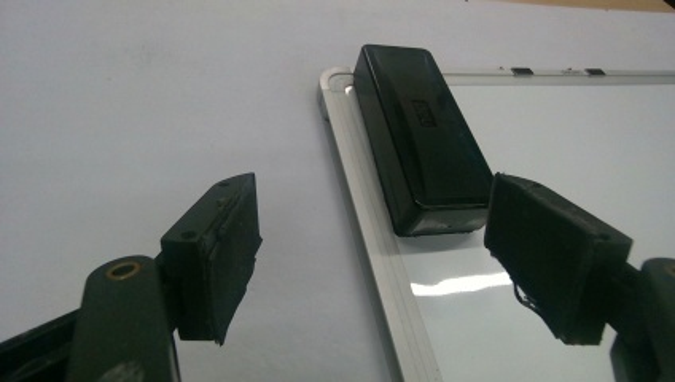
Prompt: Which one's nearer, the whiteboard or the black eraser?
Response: Checking the whiteboard against the black eraser, the one with less depth is the black eraser.

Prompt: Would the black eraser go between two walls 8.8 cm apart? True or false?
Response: true

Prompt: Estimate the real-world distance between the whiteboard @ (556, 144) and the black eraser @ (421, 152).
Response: The whiteboard and the black eraser sit about 14.1 cm from each other.

